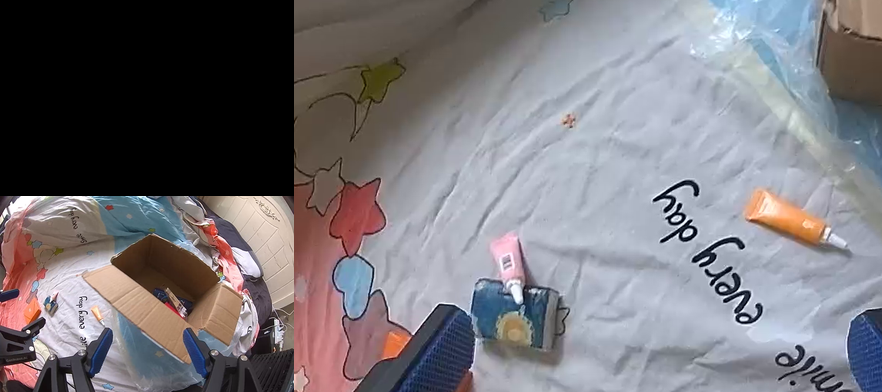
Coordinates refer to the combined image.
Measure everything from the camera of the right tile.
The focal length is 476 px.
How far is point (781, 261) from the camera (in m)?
0.320
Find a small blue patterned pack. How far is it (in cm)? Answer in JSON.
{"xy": [517, 318], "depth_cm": 32.0}
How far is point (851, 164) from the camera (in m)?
0.326
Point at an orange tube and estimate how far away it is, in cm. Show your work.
Location: (791, 220)
Opposite edges: (749, 201), (849, 251)
Span in the image = √((849 - 749)² + (251 - 201)²) = 112 px
Physical span ≈ 8.0 cm
Distance = focal length × physical span / span in the image = 476 × 8.0 / 112 = 34.0 cm
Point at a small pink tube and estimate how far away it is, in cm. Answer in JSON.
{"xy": [510, 261], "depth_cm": 33.9}
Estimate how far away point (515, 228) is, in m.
0.366
